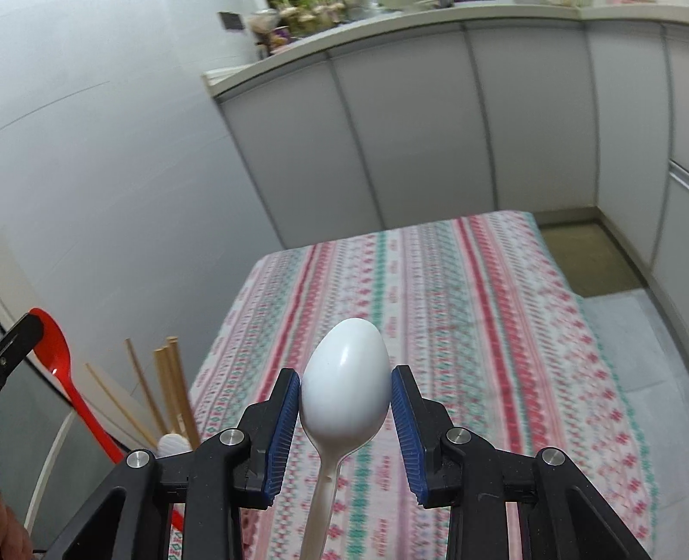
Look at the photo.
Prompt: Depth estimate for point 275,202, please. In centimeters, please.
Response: About 108.2 cm.

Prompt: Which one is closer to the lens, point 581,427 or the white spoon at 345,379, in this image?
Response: Looks like the white spoon at 345,379.

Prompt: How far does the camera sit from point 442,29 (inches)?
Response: It's about 24.6 in away.

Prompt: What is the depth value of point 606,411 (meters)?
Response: Roughly 0.238 m.

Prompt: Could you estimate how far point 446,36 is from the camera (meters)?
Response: That's 0.637 m.

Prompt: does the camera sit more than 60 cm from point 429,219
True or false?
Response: true

